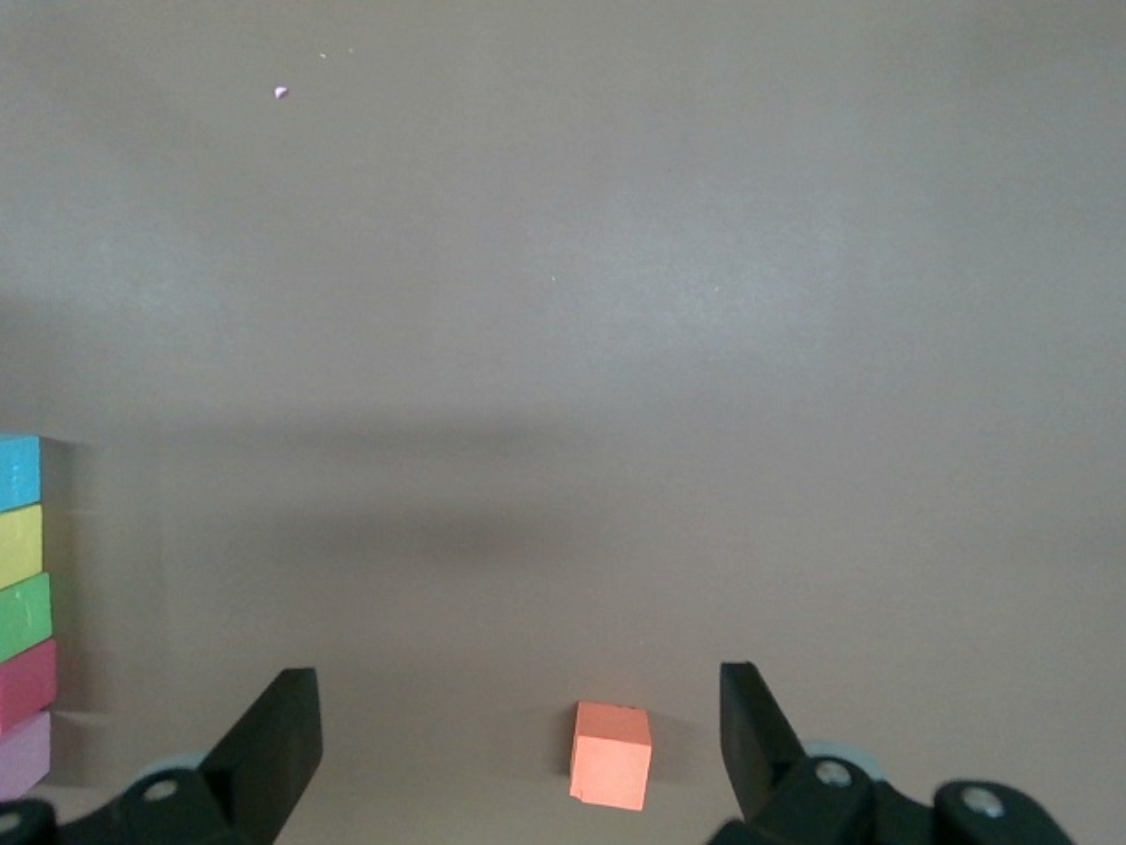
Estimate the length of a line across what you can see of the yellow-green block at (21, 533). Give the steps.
Actual size ≈ 6.2 cm
Edge pixels: (21, 509), (21, 580)
Size in pixels = 580 - 509 = 71 px
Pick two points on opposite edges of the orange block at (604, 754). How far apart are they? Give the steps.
Actual size ≈ 6.5 cm
Edge pixels: (572, 750), (650, 761)
Size in pixels = √((650 - 572)² + (761 - 750)²) = 79 px
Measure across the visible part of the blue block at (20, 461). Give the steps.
Actual size ≈ 6.0 cm
Edge pixels: (20, 435), (20, 506)
Size in pixels = 506 - 435 = 71 px
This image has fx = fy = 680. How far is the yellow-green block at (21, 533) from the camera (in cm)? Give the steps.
Depth = focal length · actual size / size in pixels = 680 · 6.2 / 71 = 59.4 cm
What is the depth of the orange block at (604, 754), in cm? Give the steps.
Depth = focal length · actual size / size in pixels = 680 · 6.5 / 79 = 55.9 cm
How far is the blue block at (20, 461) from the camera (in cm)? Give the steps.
Depth = focal length · actual size / size in pixels = 680 · 6.0 / 71 = 57.5 cm
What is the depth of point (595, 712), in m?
0.60
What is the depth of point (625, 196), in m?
0.56
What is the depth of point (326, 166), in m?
0.56
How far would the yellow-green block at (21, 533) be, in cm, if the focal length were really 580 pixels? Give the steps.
Depth = focal length · actual size / size in pixels = 580 · 6.2 / 71 = 50.6 cm
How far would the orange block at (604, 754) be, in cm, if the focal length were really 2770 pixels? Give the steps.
Depth = focal length · actual size / size in pixels = 2770 · 6.5 / 79 = 227.9 cm
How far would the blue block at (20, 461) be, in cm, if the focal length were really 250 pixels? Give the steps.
Depth = focal length · actual size / size in pixels = 250 · 6.0 / 71 = 21.1 cm
